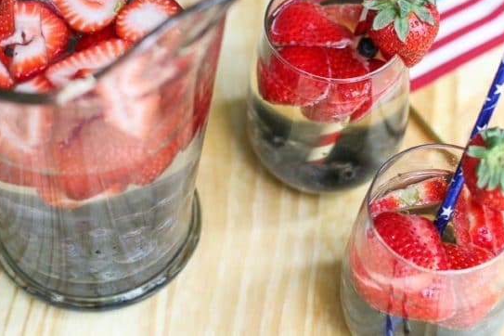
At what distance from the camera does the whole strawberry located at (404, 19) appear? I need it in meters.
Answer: ~0.736 m
